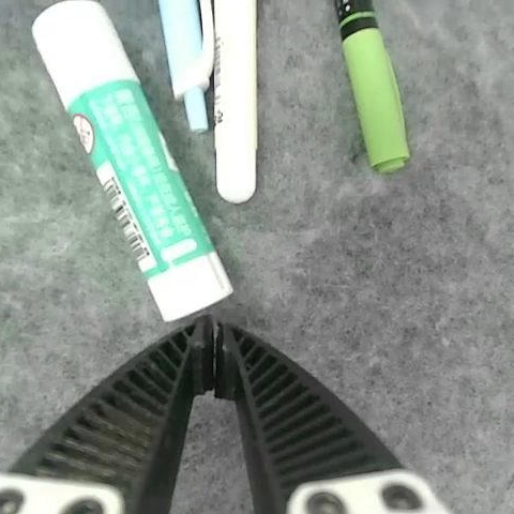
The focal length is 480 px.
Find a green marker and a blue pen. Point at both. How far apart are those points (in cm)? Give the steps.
Green marker: at (375, 92), depth ≈ 14.1 cm
Blue pen: at (183, 53), depth ≈ 13.4 cm
Gap across the image ≈ 5.6 cm
Depth gap = 14.1 − 13.4 = 0.7 cm
Total distance = √(gap across the image² + depth gap²) = √(5.6² + 0.7²) = 5.6 cm
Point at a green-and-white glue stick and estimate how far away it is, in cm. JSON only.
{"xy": [135, 167], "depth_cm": 12.2}
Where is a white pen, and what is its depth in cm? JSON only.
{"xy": [236, 96], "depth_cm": 13.6}
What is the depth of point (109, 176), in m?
0.123
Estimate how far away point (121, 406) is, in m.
0.098
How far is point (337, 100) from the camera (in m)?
0.150
